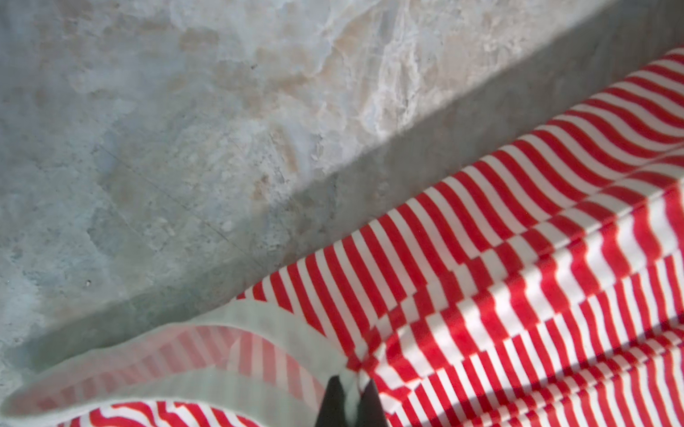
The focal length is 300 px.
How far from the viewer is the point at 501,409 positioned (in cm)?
15.4

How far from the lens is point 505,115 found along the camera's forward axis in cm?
13.5

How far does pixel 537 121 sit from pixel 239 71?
0.442 feet

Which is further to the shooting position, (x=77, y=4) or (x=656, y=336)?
(x=656, y=336)

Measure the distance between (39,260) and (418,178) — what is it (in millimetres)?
176

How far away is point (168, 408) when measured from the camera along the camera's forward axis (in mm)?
126

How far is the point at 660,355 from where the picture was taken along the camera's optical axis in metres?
0.141

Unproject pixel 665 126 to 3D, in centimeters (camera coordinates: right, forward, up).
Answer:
(12.4, 11.3, 3.1)

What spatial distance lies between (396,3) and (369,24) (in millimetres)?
14

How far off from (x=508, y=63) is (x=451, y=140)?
0.128 ft

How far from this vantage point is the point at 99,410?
129mm

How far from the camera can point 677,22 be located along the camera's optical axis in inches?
5.17

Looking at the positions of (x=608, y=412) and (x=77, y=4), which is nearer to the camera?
(x=77, y=4)

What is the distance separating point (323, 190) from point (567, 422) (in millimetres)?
166

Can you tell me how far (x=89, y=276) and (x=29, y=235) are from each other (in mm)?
29

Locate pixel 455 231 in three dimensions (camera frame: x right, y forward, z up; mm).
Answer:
(48, 125, -7)

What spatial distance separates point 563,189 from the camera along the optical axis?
11.7cm

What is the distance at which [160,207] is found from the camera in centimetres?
13.6

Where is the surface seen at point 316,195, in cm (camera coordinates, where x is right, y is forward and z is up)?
(-1.2, 13.8, 0.8)

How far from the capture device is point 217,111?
0.427 feet
